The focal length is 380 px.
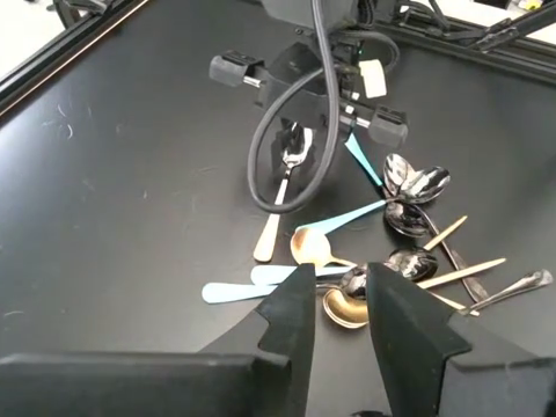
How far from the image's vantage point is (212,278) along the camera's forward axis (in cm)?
32.9

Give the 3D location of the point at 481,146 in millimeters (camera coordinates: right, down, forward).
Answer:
(236, -72, 417)

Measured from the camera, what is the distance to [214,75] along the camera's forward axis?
333mm

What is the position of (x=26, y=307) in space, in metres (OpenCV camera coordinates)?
(-0.205, 0.081, 0.317)

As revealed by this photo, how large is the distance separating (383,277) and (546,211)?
0.373 meters

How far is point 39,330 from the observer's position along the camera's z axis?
1.006 ft

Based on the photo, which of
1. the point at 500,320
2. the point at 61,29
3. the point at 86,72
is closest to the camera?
the point at 500,320

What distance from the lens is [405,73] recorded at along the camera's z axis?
0.489 meters

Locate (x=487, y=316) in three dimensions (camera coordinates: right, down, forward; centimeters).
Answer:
(17.9, 9.3, 30.6)

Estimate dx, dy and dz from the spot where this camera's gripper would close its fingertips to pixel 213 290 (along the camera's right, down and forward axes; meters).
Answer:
(-0.072, 0.049, 0.214)

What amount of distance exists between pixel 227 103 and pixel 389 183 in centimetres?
21.5

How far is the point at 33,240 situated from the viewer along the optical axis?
0.352 m

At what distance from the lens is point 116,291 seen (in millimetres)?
324

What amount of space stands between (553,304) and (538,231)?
77 mm

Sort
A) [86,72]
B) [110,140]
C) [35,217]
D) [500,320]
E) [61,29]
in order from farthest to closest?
[61,29] > [86,72] > [110,140] > [35,217] > [500,320]

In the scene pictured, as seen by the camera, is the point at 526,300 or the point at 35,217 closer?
the point at 526,300

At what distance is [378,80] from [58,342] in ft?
1.038

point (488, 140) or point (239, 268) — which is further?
point (488, 140)

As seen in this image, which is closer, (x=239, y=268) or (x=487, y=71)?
(x=239, y=268)

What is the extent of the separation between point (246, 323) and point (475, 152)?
16.63 inches

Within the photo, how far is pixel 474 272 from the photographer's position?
0.329 meters

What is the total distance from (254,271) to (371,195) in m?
0.143

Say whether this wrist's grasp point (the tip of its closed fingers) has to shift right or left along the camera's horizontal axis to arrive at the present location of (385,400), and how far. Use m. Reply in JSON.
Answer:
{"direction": "right", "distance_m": 0.062}

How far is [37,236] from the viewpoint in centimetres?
35.3

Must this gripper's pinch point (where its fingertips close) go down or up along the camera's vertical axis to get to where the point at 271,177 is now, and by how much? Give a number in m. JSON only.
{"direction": "up", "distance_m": 0.052}

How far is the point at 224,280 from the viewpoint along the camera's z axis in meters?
0.328

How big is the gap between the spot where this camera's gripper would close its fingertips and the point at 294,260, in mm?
232
